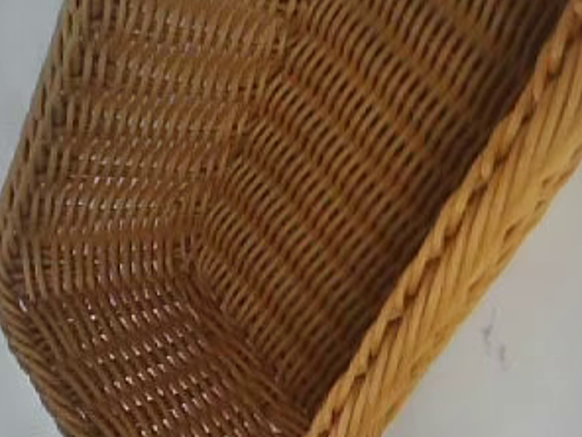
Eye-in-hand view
Is the spot at (189, 65) less than 20 cm away from where the picture was taken? Write 1 for yes and 0 for no. 0
Which one is closer to the lens, the basket at (567, 73) or the spot at (461, 83), in this image? basket at (567, 73)
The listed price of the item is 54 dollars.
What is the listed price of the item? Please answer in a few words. 54 dollars
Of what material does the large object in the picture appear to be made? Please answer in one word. Wicker
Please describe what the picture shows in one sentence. The picture shows a close view into an empty, brown woven basket with a braided rim, resting on a white surface.
